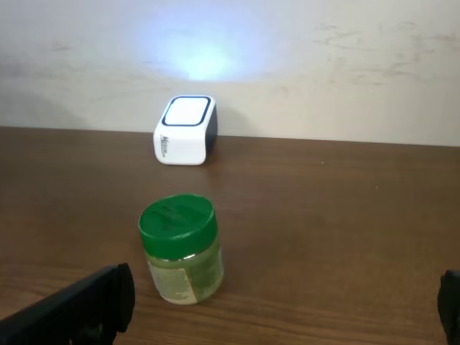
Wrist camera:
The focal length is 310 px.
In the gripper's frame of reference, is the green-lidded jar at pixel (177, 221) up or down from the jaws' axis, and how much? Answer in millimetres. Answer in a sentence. Move the gripper 78 millimetres down.
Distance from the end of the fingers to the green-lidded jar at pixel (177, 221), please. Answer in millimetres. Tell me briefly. 190 millimetres.
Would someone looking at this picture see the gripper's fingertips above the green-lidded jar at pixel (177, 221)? No.
